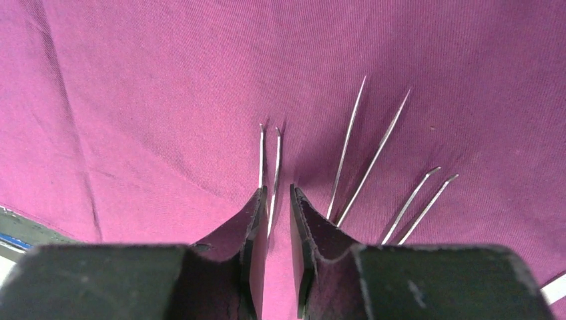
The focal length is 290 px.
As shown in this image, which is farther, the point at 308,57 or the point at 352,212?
the point at 352,212

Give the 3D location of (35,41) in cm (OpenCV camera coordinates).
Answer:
(-13.0, -6.4, 15.2)

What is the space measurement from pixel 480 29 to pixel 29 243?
42.7 cm

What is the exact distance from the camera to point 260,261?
10.6cm

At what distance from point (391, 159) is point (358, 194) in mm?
26

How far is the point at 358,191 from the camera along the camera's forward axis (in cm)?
14.3

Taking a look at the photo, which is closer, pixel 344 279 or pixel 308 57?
pixel 344 279

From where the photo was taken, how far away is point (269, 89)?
0.128 meters

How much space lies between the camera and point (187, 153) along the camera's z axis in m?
0.164

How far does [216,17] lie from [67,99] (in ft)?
0.376

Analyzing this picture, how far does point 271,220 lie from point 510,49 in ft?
0.434

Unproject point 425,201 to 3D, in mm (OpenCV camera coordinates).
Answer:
(68, 19, 136)

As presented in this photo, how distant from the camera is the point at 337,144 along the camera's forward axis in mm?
133

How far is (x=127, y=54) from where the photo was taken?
0.140 meters

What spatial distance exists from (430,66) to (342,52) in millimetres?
32

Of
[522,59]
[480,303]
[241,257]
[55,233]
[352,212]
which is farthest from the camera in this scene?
[55,233]

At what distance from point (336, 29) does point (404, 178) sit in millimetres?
72

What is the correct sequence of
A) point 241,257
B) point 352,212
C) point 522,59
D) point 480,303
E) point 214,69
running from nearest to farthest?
point 480,303
point 241,257
point 522,59
point 214,69
point 352,212

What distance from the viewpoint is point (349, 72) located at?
114 mm

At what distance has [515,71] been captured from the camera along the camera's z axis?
0.320 ft

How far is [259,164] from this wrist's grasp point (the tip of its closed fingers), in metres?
0.018

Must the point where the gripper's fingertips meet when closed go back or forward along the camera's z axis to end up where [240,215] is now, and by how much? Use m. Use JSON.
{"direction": "back", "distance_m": 0.044}

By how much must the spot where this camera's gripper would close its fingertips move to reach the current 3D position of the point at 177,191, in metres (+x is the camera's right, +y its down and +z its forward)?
(-0.065, 0.003, 0.036)

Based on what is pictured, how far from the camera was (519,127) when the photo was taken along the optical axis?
0.350ft

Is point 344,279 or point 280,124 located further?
point 280,124

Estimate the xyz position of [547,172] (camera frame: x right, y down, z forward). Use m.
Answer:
(0.104, 0.004, 0.112)

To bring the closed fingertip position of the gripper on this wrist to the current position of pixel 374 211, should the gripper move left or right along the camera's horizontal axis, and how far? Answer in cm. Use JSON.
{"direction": "right", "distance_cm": 4.9}
